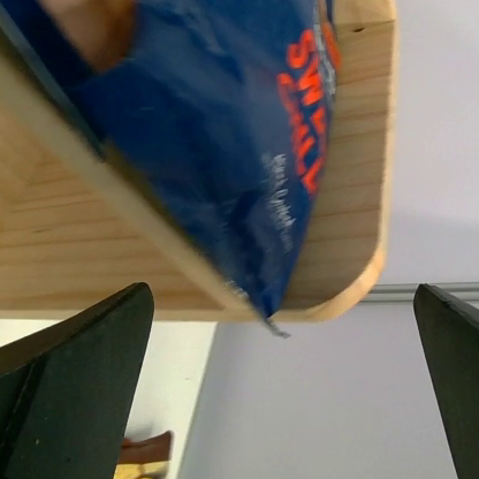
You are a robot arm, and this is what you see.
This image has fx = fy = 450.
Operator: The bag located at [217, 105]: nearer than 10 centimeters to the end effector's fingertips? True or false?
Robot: true
